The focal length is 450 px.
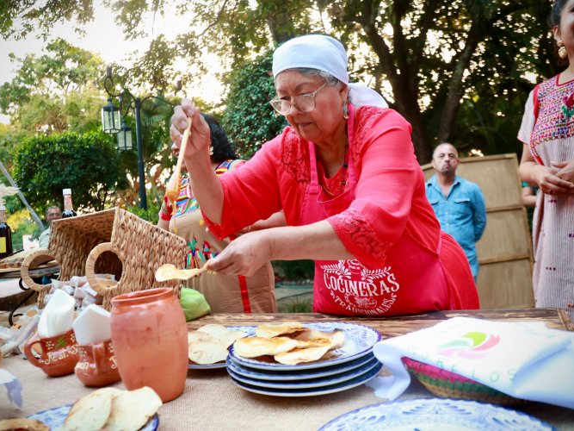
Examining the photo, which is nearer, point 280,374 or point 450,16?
point 280,374

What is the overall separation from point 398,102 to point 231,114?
2541mm

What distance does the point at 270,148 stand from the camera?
177 cm

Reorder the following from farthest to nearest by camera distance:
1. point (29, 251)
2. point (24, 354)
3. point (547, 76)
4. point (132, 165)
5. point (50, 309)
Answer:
point (132, 165)
point (547, 76)
point (29, 251)
point (24, 354)
point (50, 309)

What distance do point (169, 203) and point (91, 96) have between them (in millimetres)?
18931

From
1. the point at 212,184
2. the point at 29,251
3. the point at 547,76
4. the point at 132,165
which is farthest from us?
the point at 132,165

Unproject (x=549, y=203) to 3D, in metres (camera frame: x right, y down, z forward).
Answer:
(1.10, -0.05, 1.92)

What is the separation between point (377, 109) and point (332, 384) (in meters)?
1.00

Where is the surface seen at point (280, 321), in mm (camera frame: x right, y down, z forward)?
(-20, 343, 1455)

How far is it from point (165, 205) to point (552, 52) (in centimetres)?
561

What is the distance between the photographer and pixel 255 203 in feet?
5.86

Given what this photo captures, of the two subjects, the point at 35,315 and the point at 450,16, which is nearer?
the point at 35,315

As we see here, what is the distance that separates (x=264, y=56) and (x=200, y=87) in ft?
3.94

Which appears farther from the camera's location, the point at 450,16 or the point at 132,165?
the point at 132,165

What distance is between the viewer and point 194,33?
19.4 feet

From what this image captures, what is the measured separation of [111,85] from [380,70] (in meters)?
4.12

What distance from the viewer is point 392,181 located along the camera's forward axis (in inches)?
50.4

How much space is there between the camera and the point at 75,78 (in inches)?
643

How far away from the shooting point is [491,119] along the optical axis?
6.90 m

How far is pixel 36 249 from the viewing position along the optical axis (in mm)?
1981

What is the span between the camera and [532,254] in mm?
5292

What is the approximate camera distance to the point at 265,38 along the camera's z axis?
6506mm

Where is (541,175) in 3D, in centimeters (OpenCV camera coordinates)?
(102, -16, 183)
